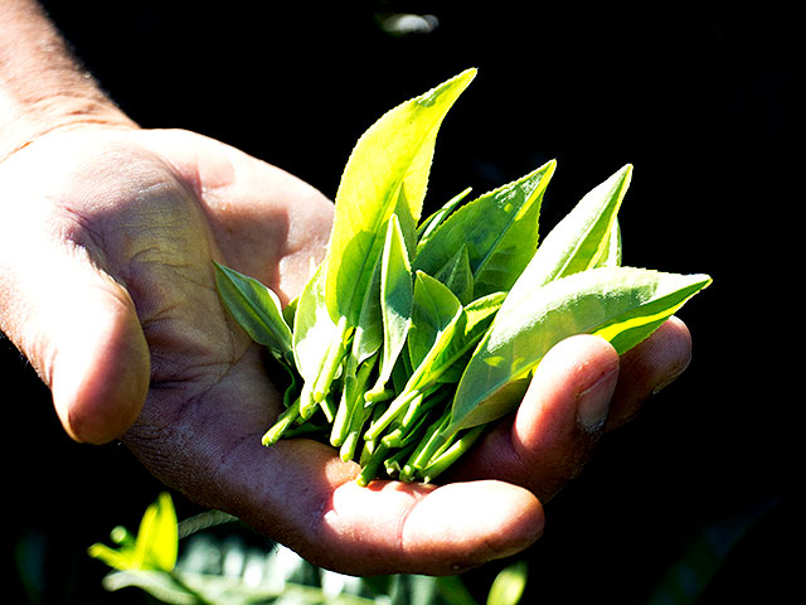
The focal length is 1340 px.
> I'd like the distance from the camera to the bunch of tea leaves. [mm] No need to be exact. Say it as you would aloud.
two hundred eighty-nine millimetres
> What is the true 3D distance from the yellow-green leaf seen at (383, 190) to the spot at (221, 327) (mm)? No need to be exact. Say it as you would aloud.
fifty millimetres
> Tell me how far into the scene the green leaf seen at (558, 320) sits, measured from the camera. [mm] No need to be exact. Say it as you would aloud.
two hundred seventy-two millimetres
